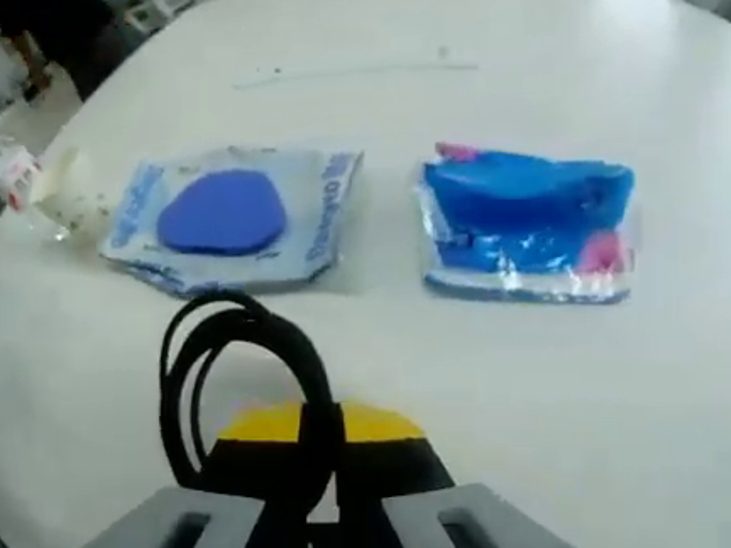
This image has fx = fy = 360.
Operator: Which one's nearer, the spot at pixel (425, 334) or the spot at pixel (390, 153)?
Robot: The spot at pixel (425, 334)
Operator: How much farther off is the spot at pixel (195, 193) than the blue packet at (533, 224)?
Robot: 6.5 centimeters
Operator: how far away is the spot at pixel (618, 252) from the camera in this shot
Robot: 18.5 centimeters
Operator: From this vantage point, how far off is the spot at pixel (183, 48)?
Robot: 52.5 centimeters
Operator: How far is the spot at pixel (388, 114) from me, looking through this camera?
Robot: 28.9 centimeters
